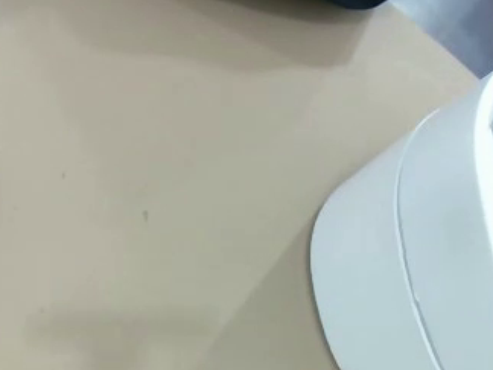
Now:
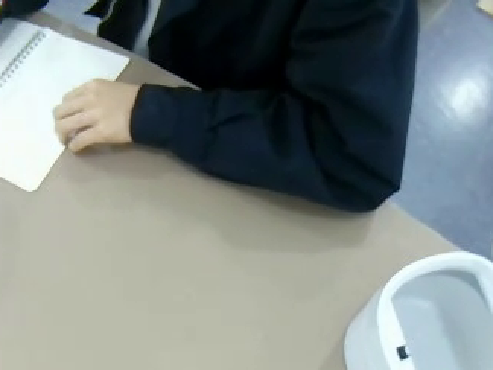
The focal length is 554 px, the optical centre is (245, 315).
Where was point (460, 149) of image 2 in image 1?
hidden
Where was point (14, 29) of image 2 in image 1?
out of view
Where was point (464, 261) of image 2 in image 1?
out of view
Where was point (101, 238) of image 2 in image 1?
out of view
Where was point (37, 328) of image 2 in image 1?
out of view
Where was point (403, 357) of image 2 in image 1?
out of view
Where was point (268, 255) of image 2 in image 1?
[164, 54]
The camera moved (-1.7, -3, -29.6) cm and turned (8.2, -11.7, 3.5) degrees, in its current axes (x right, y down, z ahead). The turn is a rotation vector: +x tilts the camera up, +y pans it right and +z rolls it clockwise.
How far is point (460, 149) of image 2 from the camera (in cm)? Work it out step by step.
Match in image 1: hidden, so can't triangulate
Depth by eye ≈ 161.6 cm
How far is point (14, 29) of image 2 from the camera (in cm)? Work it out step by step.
Match in image 1: out of view, so can't triangulate
Depth by eye ≈ 63.9 cm
